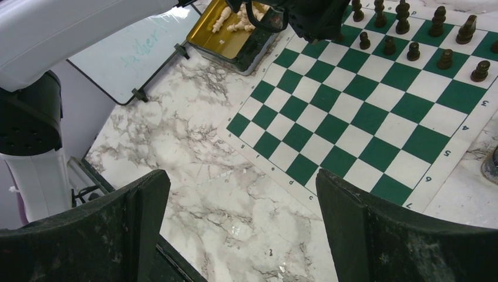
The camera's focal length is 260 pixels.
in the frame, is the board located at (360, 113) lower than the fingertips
no
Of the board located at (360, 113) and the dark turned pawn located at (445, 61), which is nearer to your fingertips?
board
